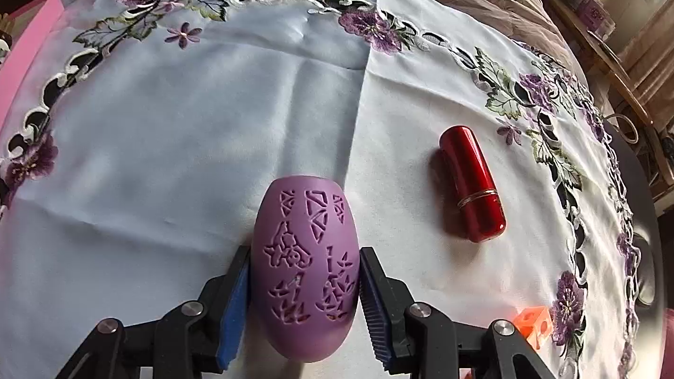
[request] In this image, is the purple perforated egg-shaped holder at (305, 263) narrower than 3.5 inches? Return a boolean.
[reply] True
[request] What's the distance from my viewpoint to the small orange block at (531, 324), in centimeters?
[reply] 10.9 centimeters
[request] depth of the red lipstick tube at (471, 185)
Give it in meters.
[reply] 0.147 meters
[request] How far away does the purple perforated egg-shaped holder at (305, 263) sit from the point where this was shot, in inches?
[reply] 3.8 inches
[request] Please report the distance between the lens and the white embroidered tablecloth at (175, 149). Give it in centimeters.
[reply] 14.4 centimeters
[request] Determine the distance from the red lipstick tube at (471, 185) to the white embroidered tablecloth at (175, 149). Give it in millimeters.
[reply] 166 millimeters
